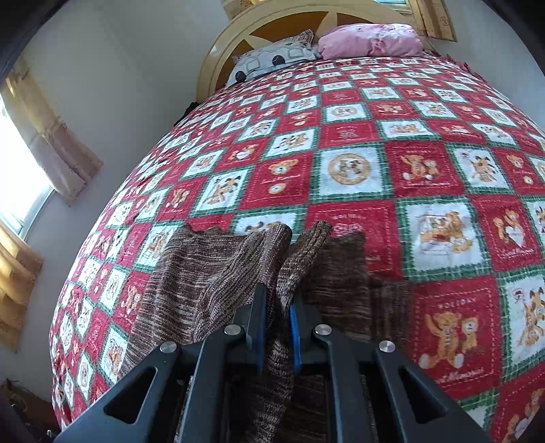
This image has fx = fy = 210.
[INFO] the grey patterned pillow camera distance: 0.89 m.
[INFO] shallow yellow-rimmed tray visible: Nope.
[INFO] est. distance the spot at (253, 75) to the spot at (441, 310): 1.35 m.
